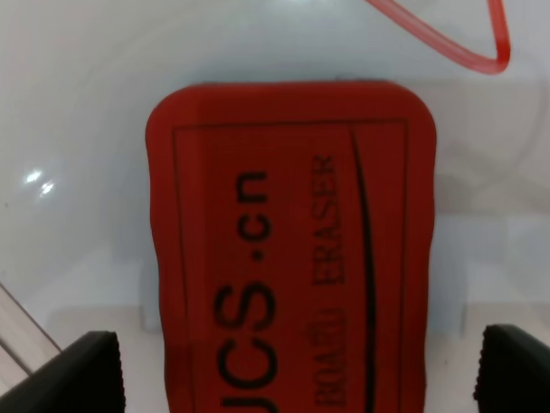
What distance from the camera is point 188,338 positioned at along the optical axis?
11.3 cm

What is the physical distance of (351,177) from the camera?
105mm

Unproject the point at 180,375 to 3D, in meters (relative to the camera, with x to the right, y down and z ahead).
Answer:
(-0.020, 0.035, 0.114)

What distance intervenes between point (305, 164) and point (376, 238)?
2.0 centimetres

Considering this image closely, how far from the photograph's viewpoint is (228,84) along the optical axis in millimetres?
105

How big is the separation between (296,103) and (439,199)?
0.045 meters

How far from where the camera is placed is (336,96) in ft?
0.334

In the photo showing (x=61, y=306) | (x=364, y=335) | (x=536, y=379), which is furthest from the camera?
(x=61, y=306)

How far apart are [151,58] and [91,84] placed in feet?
0.048

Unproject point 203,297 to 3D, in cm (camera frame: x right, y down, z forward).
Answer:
(-1.4, 1.8, 11.0)

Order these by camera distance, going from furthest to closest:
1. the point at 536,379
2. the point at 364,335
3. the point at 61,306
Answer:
the point at 61,306, the point at 364,335, the point at 536,379

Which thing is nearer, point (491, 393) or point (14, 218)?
point (491, 393)

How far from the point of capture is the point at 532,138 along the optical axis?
0.122 metres

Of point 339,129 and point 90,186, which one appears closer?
point 339,129

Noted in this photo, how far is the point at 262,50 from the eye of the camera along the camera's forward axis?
12.0cm

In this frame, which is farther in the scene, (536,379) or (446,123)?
(446,123)

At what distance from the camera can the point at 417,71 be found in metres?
0.119

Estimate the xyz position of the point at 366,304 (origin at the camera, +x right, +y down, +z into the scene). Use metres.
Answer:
(0.018, 0.020, 0.110)

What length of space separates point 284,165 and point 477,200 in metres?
0.050

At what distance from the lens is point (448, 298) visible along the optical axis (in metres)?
0.133

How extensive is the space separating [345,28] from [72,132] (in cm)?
6.5

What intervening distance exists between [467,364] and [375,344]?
0.038 meters

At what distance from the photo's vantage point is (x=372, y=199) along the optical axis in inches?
4.16
